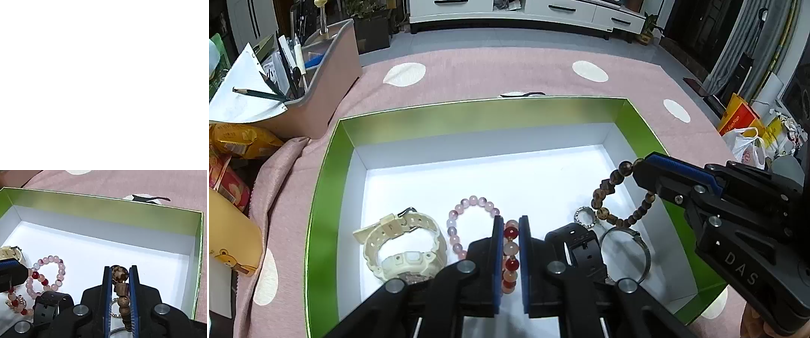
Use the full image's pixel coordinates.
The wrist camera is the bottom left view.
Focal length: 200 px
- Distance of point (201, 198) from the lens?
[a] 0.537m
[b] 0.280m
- b
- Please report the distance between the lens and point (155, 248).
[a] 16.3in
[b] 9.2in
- b
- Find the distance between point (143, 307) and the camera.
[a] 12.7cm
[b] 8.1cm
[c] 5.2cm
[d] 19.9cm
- b
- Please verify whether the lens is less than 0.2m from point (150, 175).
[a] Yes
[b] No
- b
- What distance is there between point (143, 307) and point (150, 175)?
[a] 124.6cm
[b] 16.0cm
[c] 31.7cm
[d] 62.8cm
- c
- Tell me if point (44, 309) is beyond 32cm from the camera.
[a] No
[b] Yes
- a
